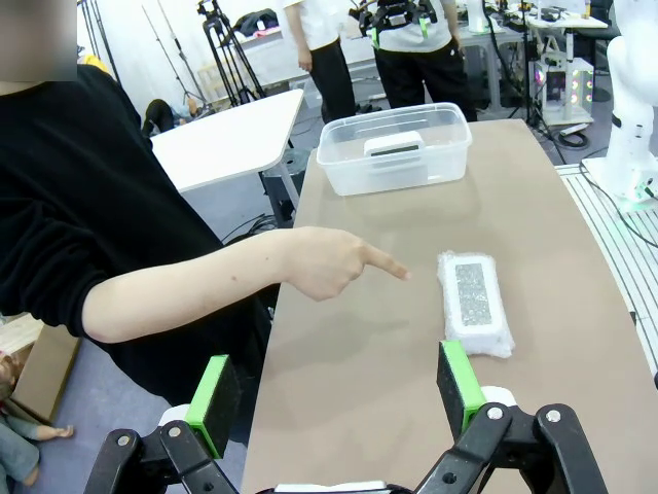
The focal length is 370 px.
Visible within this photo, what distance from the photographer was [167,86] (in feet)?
12.948

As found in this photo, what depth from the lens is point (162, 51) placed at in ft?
11.865

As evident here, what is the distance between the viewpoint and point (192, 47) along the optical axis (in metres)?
3.580

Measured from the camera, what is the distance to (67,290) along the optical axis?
1.193 ft

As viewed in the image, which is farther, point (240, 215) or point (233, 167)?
point (240, 215)

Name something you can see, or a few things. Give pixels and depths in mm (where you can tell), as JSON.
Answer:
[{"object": "bare white clock", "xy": [395, 147]}, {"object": "clear plastic tub", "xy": [350, 173]}, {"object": "flat wrapped clock", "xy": [475, 303], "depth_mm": 491}]

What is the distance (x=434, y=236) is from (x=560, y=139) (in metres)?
2.107

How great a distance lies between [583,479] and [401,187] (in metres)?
0.765

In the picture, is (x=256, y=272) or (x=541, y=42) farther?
(x=541, y=42)

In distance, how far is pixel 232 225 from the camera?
8.166ft

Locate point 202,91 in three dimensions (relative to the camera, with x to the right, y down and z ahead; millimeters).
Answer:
(-1533, -1907, 3937)

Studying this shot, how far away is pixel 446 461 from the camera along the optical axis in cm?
7.6

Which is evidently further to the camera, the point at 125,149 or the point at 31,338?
the point at 31,338

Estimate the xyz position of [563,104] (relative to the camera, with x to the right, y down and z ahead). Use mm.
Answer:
(1659, -1065, 2170)

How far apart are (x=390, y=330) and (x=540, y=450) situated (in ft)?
1.601

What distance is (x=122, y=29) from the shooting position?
3375 millimetres

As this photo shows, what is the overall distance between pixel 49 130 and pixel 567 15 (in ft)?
9.031

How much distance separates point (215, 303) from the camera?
40.4cm
